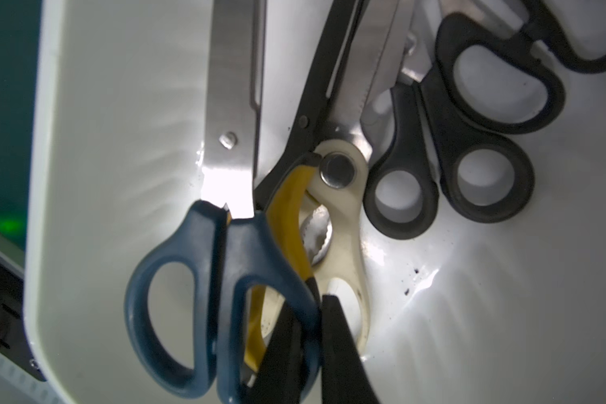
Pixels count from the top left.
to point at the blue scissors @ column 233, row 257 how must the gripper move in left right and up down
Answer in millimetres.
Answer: left: 24, up: 28
